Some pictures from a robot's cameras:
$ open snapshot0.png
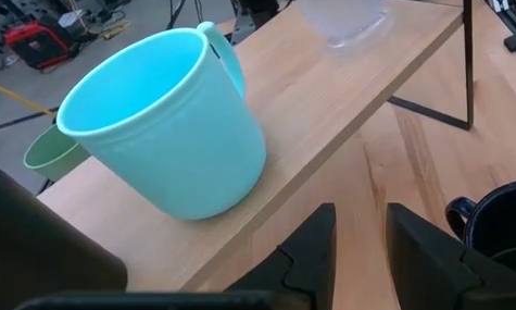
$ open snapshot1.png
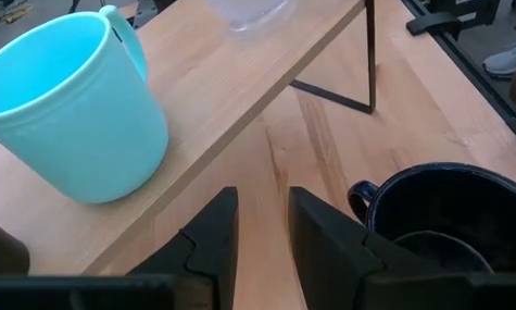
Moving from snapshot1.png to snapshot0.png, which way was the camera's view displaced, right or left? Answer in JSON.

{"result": "left"}

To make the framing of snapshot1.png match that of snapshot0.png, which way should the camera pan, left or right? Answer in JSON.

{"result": "left"}

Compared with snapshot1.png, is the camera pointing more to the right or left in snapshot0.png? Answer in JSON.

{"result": "left"}

